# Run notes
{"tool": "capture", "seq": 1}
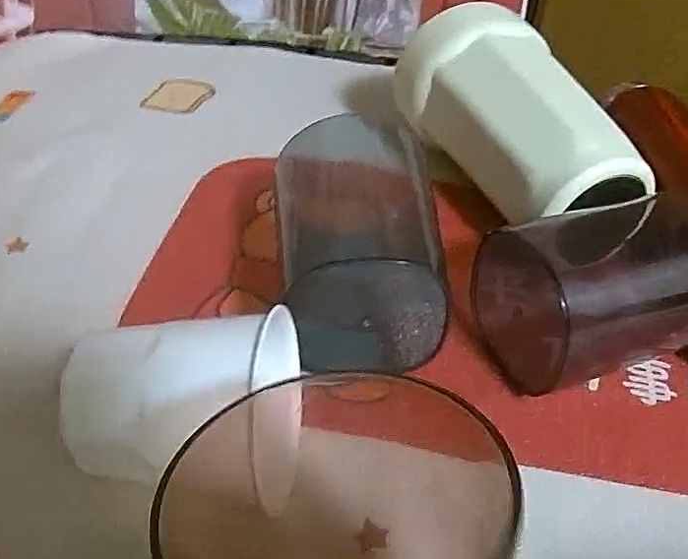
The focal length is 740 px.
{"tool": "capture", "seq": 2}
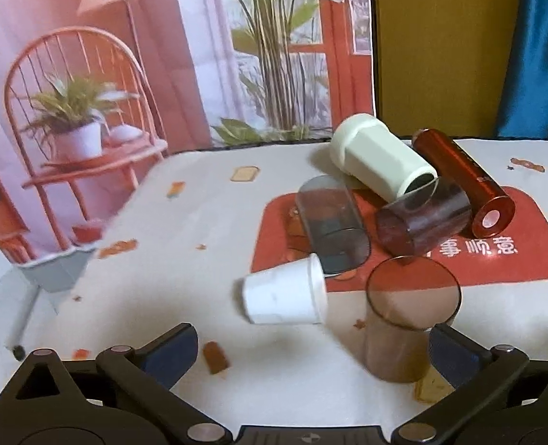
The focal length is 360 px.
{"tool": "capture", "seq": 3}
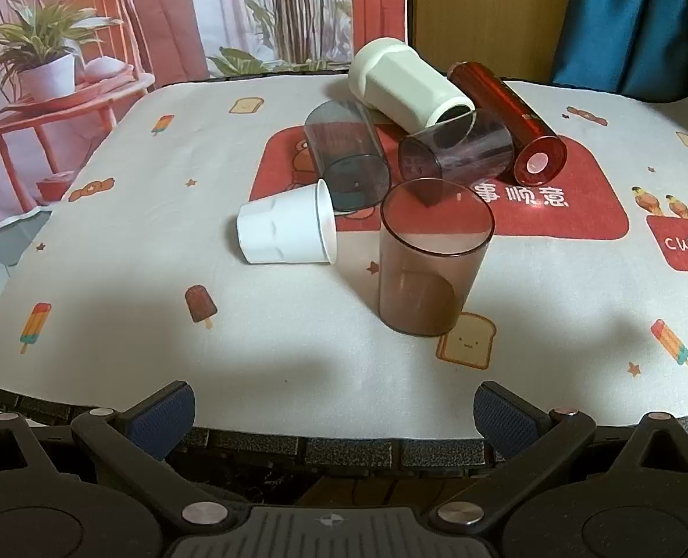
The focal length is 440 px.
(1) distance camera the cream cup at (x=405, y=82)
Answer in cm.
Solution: 39.4 cm
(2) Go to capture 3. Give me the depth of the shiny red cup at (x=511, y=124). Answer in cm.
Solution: 37.1 cm
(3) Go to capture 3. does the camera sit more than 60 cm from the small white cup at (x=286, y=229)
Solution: no
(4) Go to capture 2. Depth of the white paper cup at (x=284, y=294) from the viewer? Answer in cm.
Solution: 28.9 cm
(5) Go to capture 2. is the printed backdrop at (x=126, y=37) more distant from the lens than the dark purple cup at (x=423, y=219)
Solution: yes
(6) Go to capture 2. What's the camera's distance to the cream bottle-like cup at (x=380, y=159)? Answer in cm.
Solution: 39.8 cm
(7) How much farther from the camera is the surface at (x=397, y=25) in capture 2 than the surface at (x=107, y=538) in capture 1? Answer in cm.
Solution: 37.4 cm
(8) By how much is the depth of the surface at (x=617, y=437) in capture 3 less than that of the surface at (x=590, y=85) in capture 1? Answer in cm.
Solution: 55.5 cm
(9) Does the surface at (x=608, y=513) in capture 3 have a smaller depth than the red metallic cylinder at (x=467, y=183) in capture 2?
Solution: yes
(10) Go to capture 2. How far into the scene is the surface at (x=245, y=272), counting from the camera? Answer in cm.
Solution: 37.9 cm
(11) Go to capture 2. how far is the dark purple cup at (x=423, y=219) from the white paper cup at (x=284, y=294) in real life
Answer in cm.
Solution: 15.2 cm
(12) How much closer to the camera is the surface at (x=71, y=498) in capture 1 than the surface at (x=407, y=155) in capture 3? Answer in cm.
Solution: 14.0 cm
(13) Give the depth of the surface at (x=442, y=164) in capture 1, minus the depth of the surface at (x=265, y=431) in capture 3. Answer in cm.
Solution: 14.3 cm
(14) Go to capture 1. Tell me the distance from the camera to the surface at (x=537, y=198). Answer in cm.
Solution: 30.4 cm
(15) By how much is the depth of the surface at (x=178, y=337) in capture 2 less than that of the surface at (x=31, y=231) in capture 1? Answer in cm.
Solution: 20.6 cm
